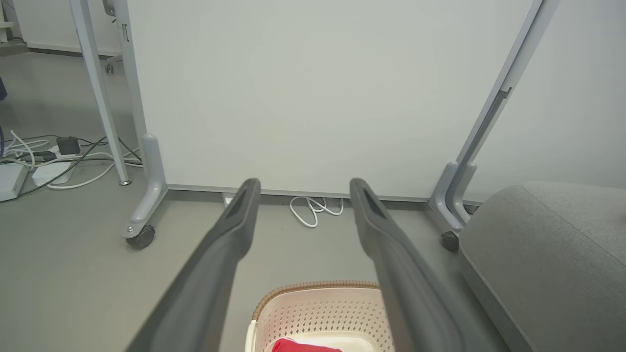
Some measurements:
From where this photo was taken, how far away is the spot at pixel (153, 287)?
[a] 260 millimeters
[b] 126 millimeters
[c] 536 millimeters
[c] 536 millimeters
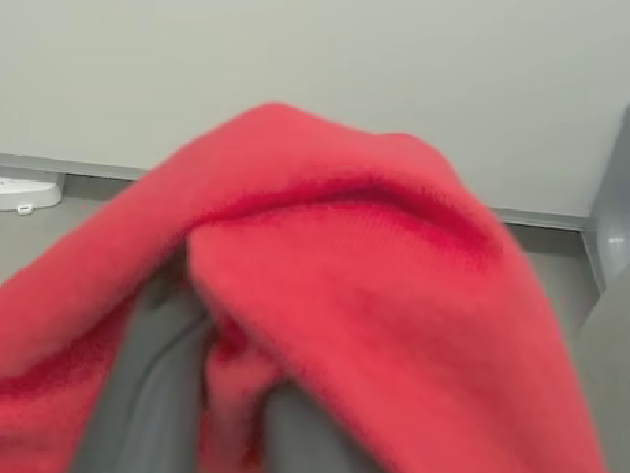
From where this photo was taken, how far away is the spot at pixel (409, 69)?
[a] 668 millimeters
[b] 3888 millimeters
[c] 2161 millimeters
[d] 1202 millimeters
[a] 668 millimeters
